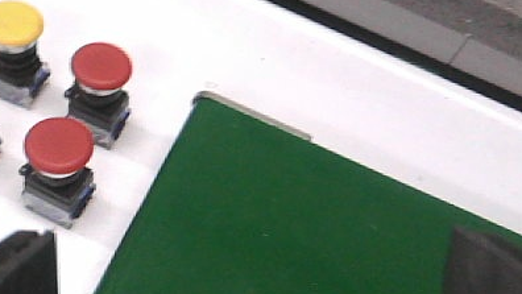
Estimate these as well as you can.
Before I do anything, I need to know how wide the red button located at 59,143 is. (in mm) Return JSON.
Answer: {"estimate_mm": 37}
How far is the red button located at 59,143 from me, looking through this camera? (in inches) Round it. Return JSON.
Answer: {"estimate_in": 14}
